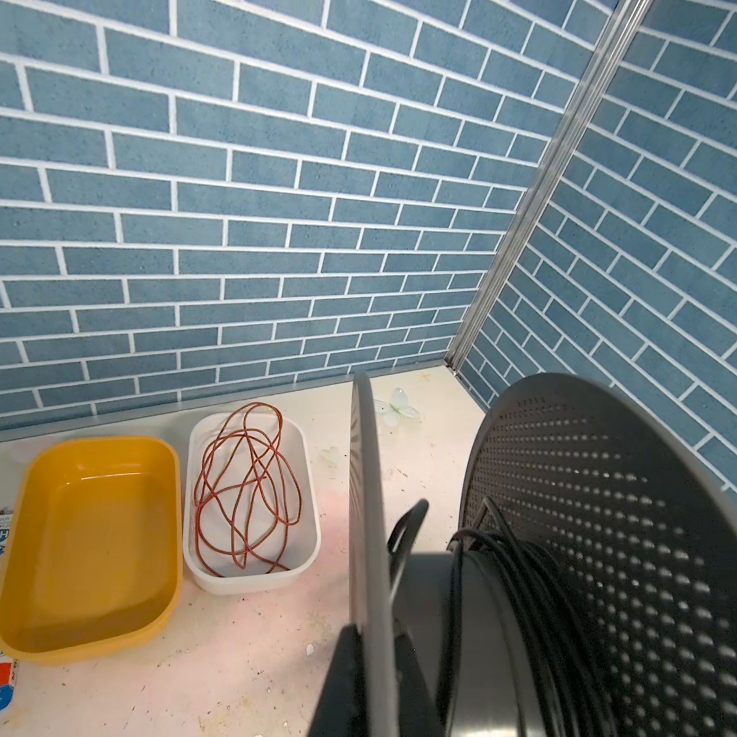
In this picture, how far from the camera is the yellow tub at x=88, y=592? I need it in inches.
18.7 inches.
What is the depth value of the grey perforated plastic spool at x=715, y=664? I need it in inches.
2.9 inches.
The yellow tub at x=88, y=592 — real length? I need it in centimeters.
24.9 centimeters.
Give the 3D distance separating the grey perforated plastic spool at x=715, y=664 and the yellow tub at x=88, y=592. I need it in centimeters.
57.9 centimeters.
